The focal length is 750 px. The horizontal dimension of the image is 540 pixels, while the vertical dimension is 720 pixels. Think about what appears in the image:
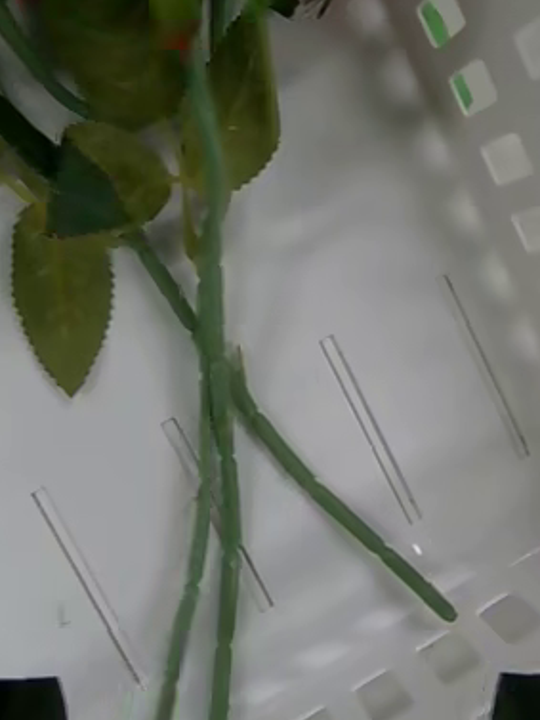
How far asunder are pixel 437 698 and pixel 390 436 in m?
0.083

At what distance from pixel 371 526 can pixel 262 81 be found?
0.152 meters

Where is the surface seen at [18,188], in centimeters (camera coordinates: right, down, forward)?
(-7.8, -5.3, 22.8)

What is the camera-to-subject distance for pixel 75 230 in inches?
7.70

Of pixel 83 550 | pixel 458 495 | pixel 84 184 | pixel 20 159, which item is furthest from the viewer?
pixel 458 495

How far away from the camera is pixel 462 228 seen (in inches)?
10.29

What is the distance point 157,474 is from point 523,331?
0.450 feet

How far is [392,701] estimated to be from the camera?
24.0 centimetres

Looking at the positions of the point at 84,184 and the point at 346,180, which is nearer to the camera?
the point at 84,184

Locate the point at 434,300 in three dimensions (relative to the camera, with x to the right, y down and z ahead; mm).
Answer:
(57, -21, 262)

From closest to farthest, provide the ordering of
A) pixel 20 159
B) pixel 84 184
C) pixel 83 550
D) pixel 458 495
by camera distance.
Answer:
1. pixel 84 184
2. pixel 20 159
3. pixel 83 550
4. pixel 458 495

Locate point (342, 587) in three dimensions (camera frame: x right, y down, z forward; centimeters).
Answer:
(2.5, 7.8, 26.2)

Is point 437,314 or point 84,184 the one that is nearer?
point 84,184

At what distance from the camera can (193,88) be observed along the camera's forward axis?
194mm

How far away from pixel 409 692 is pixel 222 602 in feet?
0.215

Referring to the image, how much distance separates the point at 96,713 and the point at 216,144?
7.31 inches

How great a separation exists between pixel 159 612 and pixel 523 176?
0.184 m

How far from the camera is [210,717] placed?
252 millimetres

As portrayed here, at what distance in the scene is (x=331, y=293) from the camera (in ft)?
0.835

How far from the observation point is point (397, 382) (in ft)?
0.857

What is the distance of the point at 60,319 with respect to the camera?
233 millimetres

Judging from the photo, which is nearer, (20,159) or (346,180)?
(20,159)

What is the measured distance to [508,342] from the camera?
26.8cm
